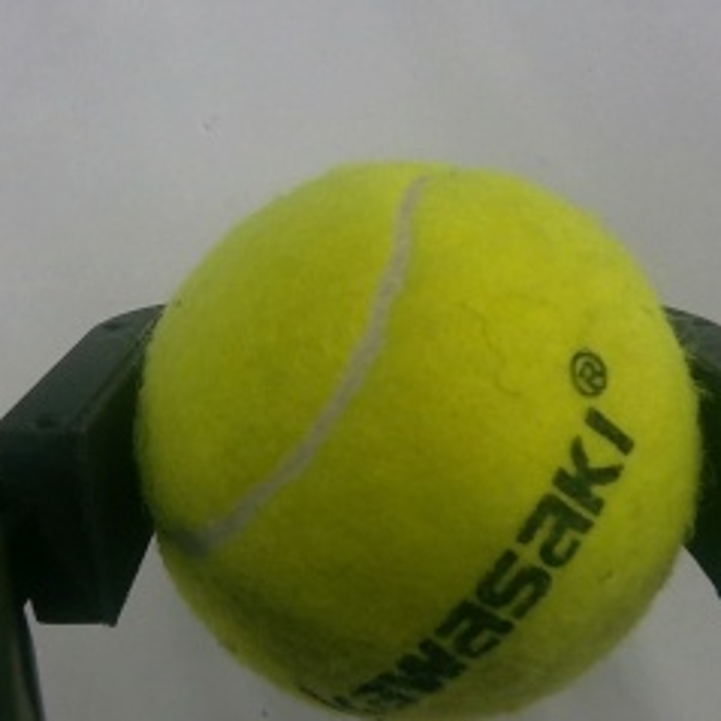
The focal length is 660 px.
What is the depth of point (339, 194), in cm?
7.0
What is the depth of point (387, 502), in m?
0.06
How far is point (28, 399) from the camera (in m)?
0.08
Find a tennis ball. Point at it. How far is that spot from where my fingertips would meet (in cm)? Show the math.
Where the fingertips would meet: at (403, 399), depth ≈ 11.2 cm
Tennis ball: at (417, 432), depth ≈ 6.0 cm
Ahead = object depth − fingertip depth = 6.0 − 11.2 = -5.2 cm
Right of the fingertips ≈ -0.3 cm
Down from the fingertips ≈ 0.0 cm
Distance = √(ahead² + right² + down²) = √((-5.2)² + (-0.3)² + 0.0²) = 5.2 cm
